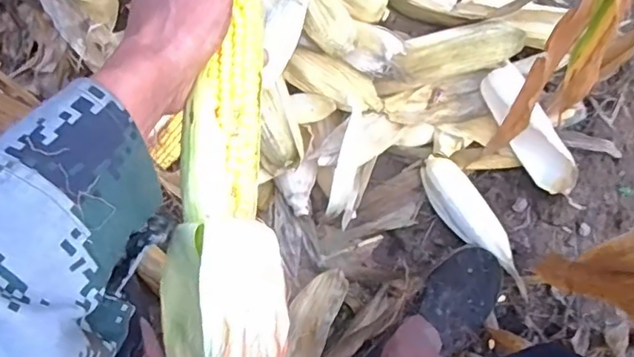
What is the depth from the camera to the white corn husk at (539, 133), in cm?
83.3
